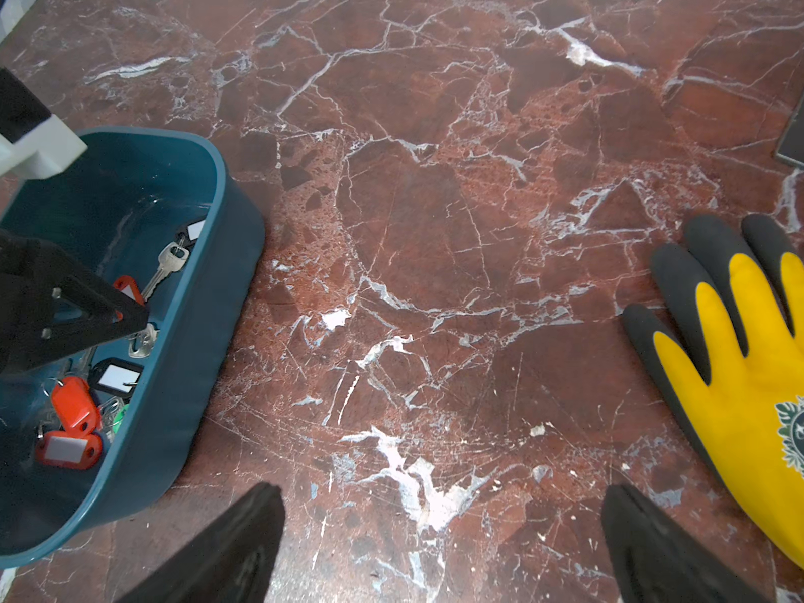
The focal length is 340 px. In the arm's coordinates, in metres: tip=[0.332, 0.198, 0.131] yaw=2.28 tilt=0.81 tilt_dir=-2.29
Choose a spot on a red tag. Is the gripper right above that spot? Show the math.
Red tag: pixel (62, 450)
Where the gripper would land: (473, 462)
Gap right in the picture ≈ -0.291 m
Gap up in the picture ≈ 0.003 m
Picture right, in the arm's axes = (cos(yaw), sin(yaw)) = (cos(2.28), sin(2.28)) = (-0.651, 0.759)
Picture up, in the arm's axes = (-sin(yaw), cos(yaw)) = (-0.759, -0.651)
Move = gap right * picture right + gap up * picture up = -0.291 * (-0.651, 0.759) + 0.003 * (-0.759, -0.651) = (0.187, -0.223) m
Goal = tip + move = (0.332, 0.198) + (0.187, -0.223) = (0.519, -0.025) m
Distance to move = sqrt(0.187^2 + (-0.223)^2) = 0.291 m
Lined up (within 0.02 m)? 0.291 >= 0.02, so no
